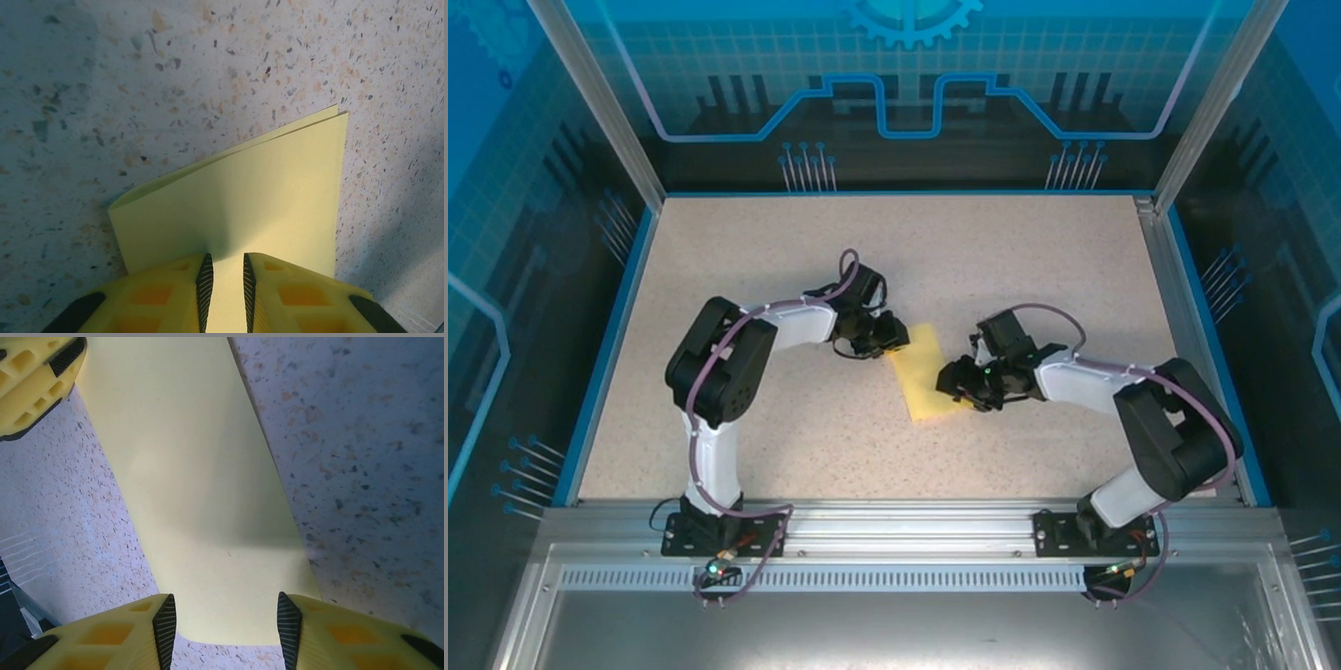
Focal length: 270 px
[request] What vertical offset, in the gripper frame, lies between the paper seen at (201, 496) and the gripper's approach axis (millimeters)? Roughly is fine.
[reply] up 24 millimetres
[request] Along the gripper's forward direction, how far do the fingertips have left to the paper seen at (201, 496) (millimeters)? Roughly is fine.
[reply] around 39 millimetres
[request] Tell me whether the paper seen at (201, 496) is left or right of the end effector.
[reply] left
